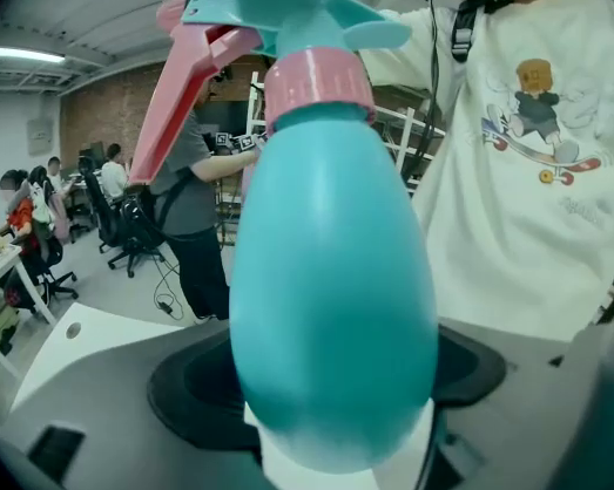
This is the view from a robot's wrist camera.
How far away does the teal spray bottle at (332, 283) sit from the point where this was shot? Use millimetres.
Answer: 52 millimetres
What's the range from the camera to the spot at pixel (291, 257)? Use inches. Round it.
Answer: 2 inches
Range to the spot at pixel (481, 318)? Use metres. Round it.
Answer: 0.11 metres
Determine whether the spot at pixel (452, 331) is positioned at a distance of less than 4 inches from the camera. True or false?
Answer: true
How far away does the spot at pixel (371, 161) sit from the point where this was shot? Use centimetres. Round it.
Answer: 6 centimetres
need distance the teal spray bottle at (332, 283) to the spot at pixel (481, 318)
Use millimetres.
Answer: 178 millimetres
